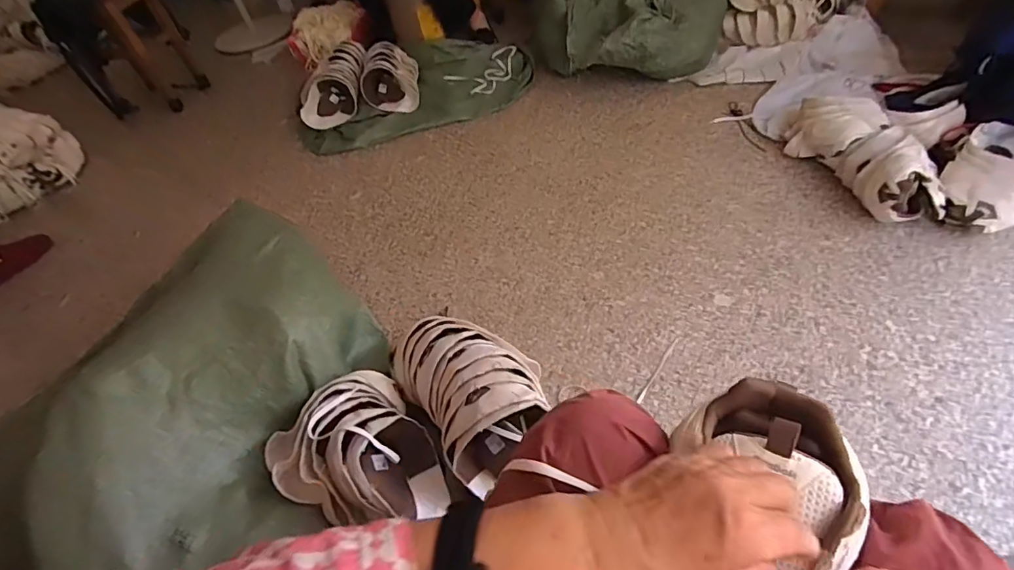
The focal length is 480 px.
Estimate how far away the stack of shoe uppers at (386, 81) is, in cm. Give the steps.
Opposite edges: (389, 42), (389, 112)
Real span ≈ 23.4 cm
Apparent span = 112 − 42 = 70 px
Depth = focal length × real span ÷ apparent span = 480 × 23.4 ÷ 70 = 160.5 cm
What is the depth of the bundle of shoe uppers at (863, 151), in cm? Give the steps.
Opposite edges: (799, 107), (944, 213)
Real span ≈ 39.5 cm
Apparent span = √((944 − 799)² + (213 − 107)²) = 180 px
Depth = focal length × real span ÷ apparent span = 480 × 39.5 ÷ 180 = 105.3 cm
